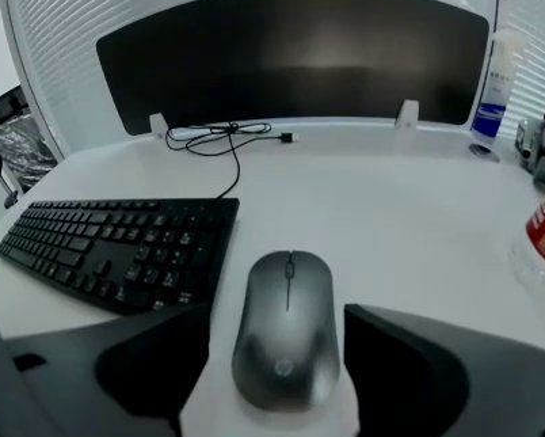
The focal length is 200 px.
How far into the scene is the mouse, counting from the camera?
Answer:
About 130 mm
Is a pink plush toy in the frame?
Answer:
No
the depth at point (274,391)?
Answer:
About 93 mm
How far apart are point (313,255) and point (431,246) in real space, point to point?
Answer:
About 119 mm
